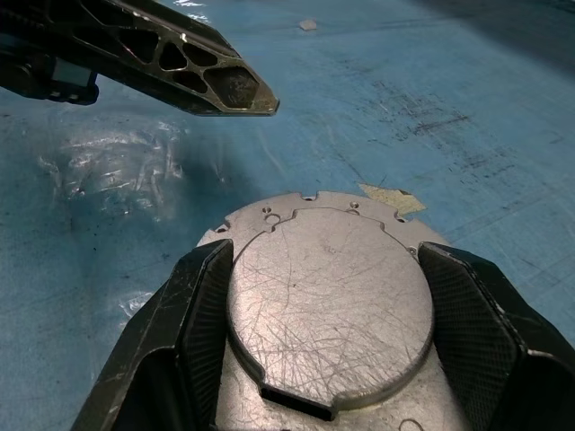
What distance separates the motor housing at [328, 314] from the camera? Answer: Approximately 8.5 cm.
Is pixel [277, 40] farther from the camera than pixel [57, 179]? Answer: Yep
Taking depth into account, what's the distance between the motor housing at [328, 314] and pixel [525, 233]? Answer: Just about 14.5 cm.
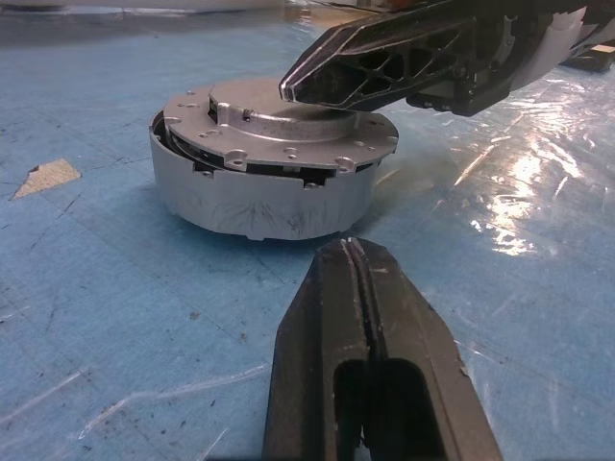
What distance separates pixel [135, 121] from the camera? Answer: Approximately 23.8 cm.
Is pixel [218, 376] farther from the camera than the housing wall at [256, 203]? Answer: Nope
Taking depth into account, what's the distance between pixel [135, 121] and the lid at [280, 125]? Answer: Just about 15.0 cm.
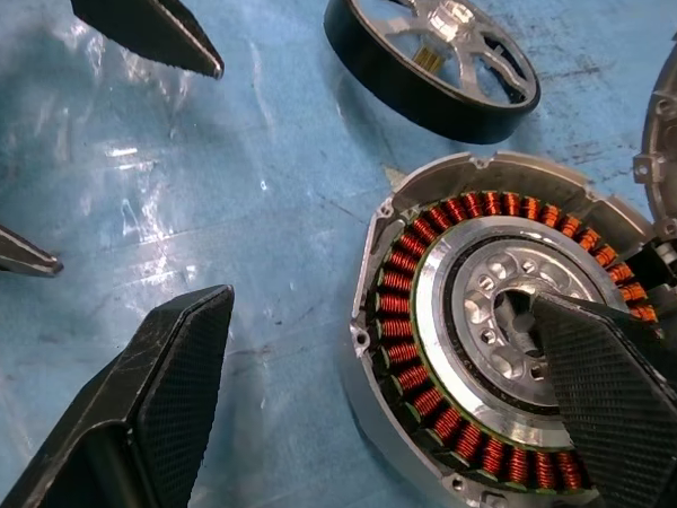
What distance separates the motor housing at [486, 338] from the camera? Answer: Approximately 10.9 cm.
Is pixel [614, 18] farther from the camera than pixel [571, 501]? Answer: Yep
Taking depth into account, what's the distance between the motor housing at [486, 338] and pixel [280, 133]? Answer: Just about 9.8 cm.
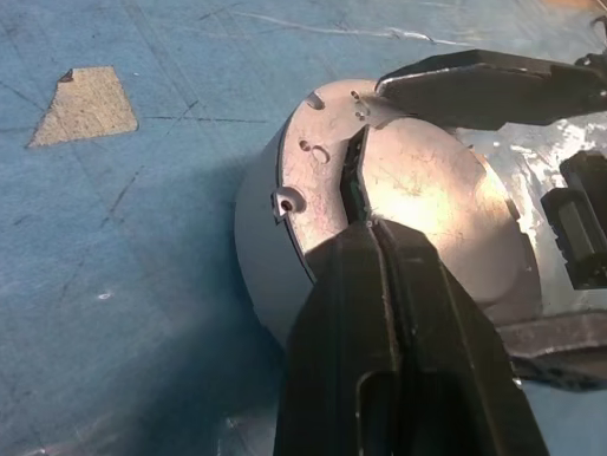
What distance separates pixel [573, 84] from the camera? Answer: Approximately 14.5 cm.
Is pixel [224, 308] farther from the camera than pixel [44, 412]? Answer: Yep
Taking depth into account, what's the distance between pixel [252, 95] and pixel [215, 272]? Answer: Just about 7.5 cm.
